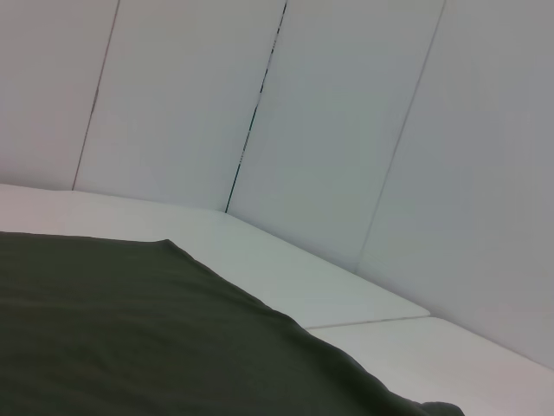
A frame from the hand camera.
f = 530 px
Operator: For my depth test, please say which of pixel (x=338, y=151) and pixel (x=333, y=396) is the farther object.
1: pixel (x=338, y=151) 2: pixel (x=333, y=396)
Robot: 1: pixel (x=338, y=151)
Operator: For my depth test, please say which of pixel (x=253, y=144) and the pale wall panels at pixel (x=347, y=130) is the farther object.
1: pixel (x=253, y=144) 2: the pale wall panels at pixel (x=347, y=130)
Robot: 1: pixel (x=253, y=144)
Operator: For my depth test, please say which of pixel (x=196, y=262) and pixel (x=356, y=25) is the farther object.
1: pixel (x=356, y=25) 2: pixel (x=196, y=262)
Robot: 1: pixel (x=356, y=25)
